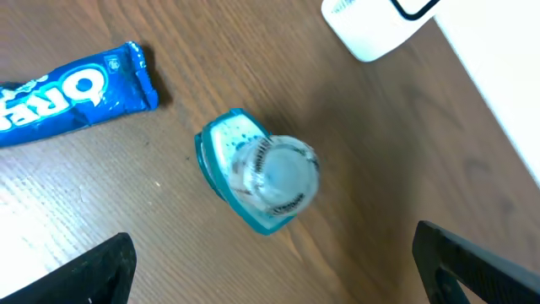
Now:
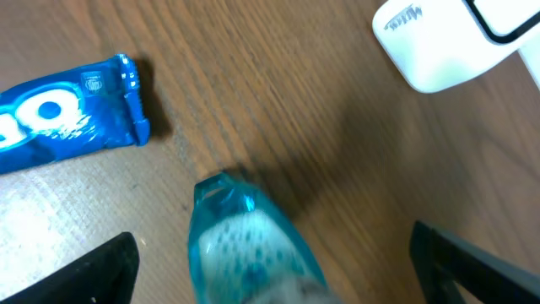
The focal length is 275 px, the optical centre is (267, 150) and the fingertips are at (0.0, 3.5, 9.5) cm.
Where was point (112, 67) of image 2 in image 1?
[125, 51]
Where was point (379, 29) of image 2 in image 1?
[326, 13]
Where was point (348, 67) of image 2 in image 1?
[305, 45]
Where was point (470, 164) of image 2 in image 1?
[406, 117]
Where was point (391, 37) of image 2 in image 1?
[336, 19]
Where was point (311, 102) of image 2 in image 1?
[278, 73]
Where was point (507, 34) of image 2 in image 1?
[416, 12]
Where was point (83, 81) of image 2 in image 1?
[107, 62]
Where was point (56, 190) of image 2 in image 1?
[89, 148]
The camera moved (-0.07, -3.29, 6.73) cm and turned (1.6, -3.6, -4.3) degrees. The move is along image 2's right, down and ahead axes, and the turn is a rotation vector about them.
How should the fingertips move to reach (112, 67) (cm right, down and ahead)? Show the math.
Match in image 1: (125, 51)
Lens distortion: small
Without the rotation = (125, 51) rotated by (-1.6, 3.6, 4.3) degrees = (155, 53)
Shift in x = 155 - 112 = 43 px
Pixels from centre = 155 - 267 = -112 px
Depth = (focal length * move right - pixels from centre * move ahead) / shift = (275 * (-0.07) - (-112) * 6.73) / 43 = (-19.25 - (-753.76)) / 43 = 734.51 / 43 = 17.1 cm
Right of the camera ≈ -9.7 cm
Down from the camera ≈ -5.3 cm
Offset = (right, down, depth) - fingertips = (-9.7, -5.3, 17.1) - (0.0, 3.5, 9.5) = (-9.7, -8.8, 7.6) cm
Would closing now pinch that exact spot? no
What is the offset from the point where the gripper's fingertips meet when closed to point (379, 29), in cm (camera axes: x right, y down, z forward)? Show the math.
Match in image 1: (326, 13)
Lens distortion: small
Without the rotation = (326, 13) rotated by (-1.6, 3.6, 4.3) degrees = (353, 26)
Shift in x = 353 - 379 = -26 px
Pixels from centre = 353 - 267 = 86 px
Depth = (focal length * move right - pixels from centre * move ahead) / shift = (275 * (-0.07) - 86 * 6.73) / (-26) = (-19.25 - 578.78) / (-26) = -598.03 / (-26) = 23.0 cm
Right of the camera ≈ 9.5 cm
Down from the camera ≈ -10.2 cm
Offset = (right, down, depth) - fingertips = (9.5, -10.2, 23.0) - (0.0, 3.5, 9.5) = (9.5, -13.7, 13.5) cm
Would closing now pinch that exact spot? no
